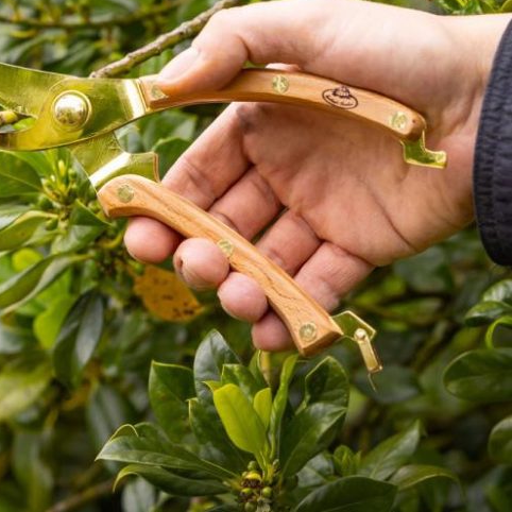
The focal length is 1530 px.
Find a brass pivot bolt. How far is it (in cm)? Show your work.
Pixel: (71, 109)
Edge pixels: (61, 95), (82, 126)
Span in the image = √((82 - 61)² + (126 - 95)²) = 37 px
Physical span ≈ 1.5 cm
Distance = focal length × physical span / span in the image = 1530 × 1.5 / 37 = 62.0 cm
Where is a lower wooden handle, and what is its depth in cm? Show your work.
Pixel: (234, 248)
Edge pixels: (115, 177), (338, 337)
Span in the image = √((338 - 115)² + (337 - 177)²) = 274 px
Physical span ≈ 10.6 cm
Distance = focal length × physical span / span in the image = 1530 × 10.6 / 274 = 59.2 cm
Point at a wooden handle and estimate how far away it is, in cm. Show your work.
Pixel: (299, 97)
Edge pixels: (139, 82), (424, 120)
Span in the image = √((424 - 139)² + (120 - 82)²) = 288 px
Physical span ≈ 11.0 cm
Distance = focal length × physical span / span in the image = 1530 × 11.0 / 288 = 58.4 cm
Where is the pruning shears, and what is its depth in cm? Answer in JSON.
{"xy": [140, 183], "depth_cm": 59.6}
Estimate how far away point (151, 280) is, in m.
0.69
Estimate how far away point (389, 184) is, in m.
0.63
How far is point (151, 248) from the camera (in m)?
0.60
